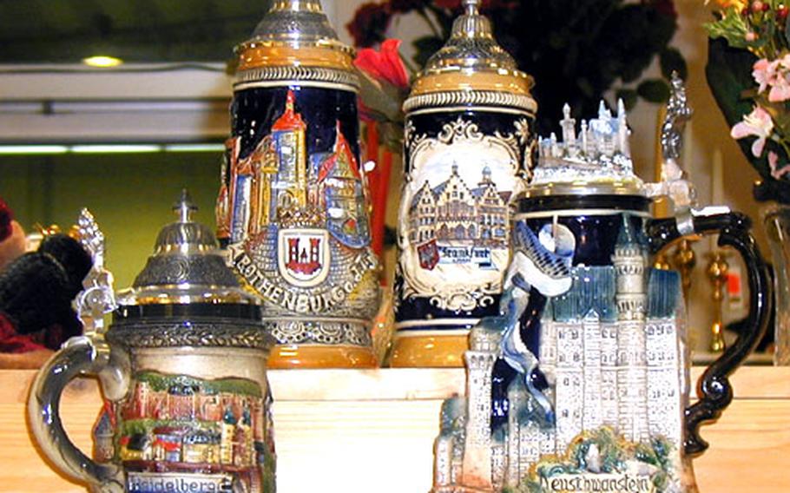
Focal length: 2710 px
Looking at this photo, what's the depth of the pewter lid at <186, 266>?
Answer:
167.5 cm.
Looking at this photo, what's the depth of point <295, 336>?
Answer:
176.4 cm.
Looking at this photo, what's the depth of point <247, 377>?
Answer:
166.4 cm.
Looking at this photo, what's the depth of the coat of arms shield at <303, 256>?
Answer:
175.9 cm.
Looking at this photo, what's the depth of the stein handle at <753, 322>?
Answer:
165.0 cm.
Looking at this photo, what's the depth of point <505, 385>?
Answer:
165.3 cm.
